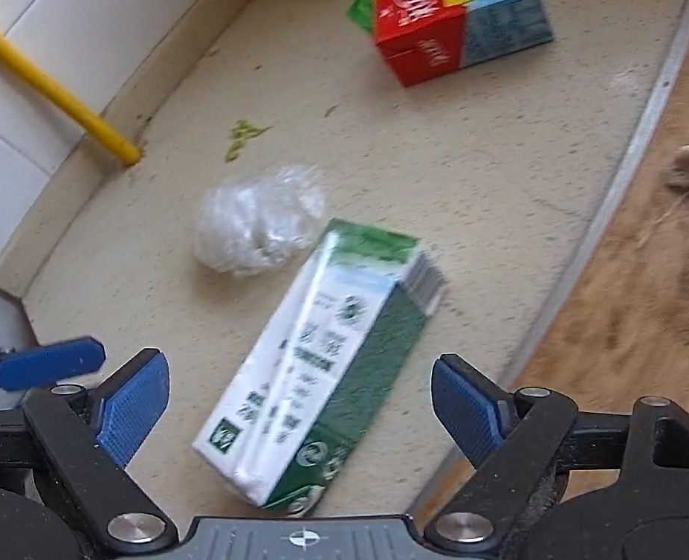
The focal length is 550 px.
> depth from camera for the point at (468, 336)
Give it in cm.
approx. 24.4 centimeters
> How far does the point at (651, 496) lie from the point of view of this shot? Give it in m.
approx. 0.061 meters
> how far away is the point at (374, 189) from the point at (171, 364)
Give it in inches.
approx. 6.4 inches
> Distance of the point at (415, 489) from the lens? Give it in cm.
approx. 22.2 centimeters
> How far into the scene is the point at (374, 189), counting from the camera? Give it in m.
approx. 0.316 meters
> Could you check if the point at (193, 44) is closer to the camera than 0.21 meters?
nope
